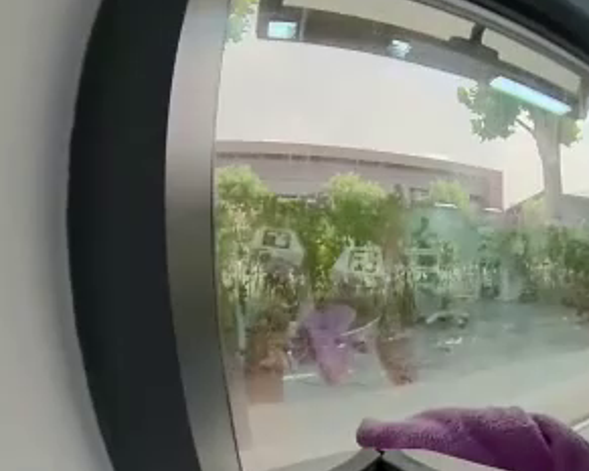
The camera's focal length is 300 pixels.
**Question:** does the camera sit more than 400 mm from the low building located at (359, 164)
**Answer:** No

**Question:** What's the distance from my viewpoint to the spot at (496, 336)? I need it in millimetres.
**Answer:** 301 mm or so.

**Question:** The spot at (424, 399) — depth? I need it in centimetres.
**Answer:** I'd say 28.8 cm.

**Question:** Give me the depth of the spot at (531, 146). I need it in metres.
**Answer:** 0.321 m or so.

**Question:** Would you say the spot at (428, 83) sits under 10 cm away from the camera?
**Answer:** No

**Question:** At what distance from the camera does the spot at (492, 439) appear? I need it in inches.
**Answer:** About 3.8 in.

